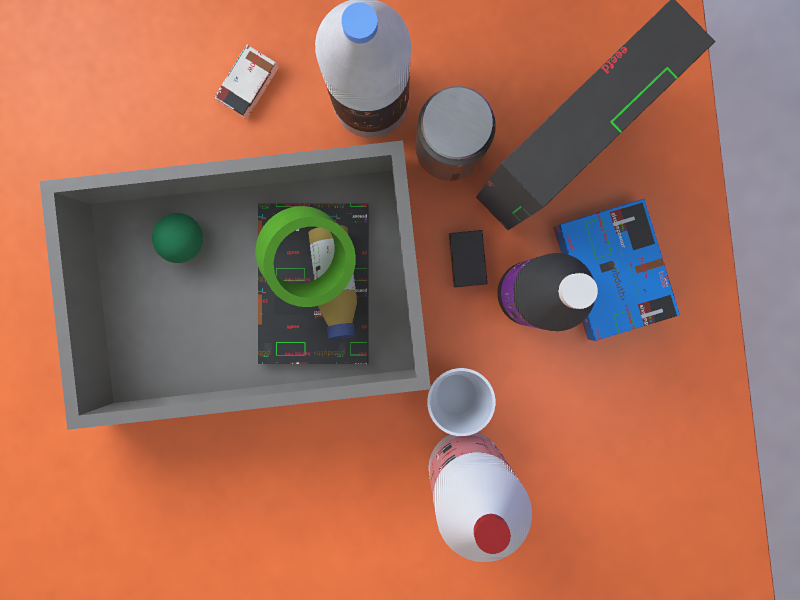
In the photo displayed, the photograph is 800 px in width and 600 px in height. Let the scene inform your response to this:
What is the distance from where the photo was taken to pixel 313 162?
37.89 inches

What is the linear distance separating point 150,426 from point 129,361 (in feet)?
0.262

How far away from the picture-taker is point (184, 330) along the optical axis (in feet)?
3.541

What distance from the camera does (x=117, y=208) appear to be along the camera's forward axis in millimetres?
1079

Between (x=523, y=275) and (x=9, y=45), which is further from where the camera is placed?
(x=9, y=45)

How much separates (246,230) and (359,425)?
0.263 m

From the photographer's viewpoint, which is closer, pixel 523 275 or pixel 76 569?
pixel 523 275

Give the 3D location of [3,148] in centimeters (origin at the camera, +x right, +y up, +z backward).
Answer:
(-46.3, 17.7, -108.2)

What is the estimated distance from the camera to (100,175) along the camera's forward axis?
0.962 metres

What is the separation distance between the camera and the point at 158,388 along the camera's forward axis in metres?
1.079

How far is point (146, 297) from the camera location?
107.9 cm

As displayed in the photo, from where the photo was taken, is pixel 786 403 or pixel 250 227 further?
pixel 786 403

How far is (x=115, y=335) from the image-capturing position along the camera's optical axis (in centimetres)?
107.9

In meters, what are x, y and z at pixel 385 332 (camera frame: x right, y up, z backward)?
(-0.017, -0.038, -1.079)

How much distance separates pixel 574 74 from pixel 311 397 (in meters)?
0.485

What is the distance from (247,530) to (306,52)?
0.563 meters

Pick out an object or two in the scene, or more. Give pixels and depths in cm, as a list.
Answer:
- box (246, 82): 105.6 cm
- bottle (478, 498): 81.2 cm

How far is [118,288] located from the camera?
1079 mm
